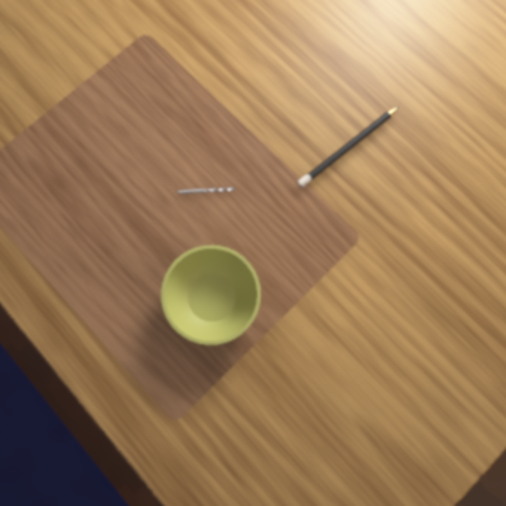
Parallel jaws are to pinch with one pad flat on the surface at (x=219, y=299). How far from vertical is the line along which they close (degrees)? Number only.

0

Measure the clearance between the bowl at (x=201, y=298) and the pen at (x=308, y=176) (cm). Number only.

9.9

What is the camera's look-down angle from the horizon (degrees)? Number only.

78

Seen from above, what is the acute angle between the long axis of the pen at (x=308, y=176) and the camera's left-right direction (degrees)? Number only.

40

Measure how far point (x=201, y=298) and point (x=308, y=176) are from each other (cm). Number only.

15.9

